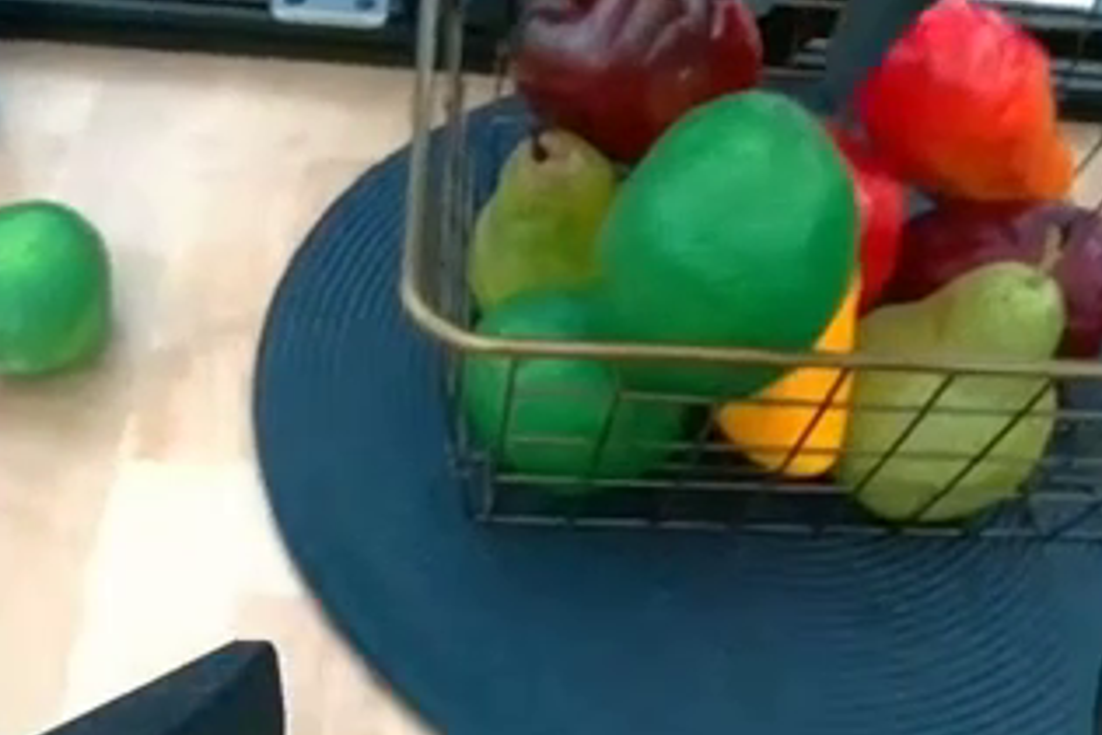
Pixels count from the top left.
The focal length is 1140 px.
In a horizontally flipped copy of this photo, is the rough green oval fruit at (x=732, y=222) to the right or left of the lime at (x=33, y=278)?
Left.
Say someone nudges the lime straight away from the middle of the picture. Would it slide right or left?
Left.
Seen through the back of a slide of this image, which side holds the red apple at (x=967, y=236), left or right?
Left.
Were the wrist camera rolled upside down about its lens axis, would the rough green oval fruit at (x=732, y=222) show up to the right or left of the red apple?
Right.
